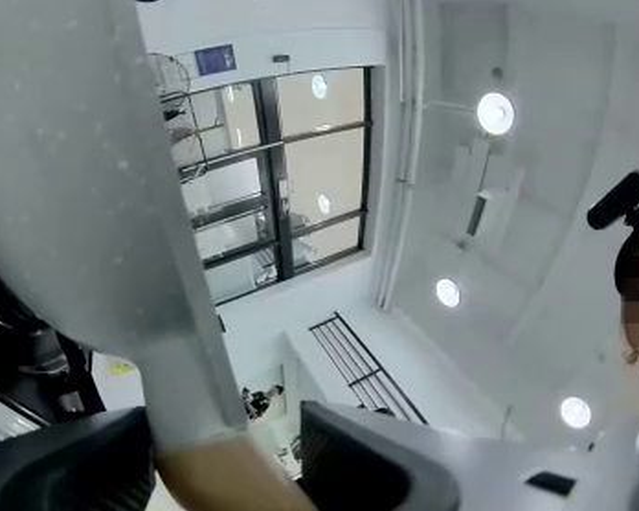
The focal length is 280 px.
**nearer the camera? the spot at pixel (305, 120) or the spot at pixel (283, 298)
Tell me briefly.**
I'd say the spot at pixel (305, 120).

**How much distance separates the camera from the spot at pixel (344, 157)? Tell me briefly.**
The spot at pixel (344, 157) sits about 4.82 metres away.

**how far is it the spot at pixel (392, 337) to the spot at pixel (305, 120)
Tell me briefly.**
About 4.56 metres.

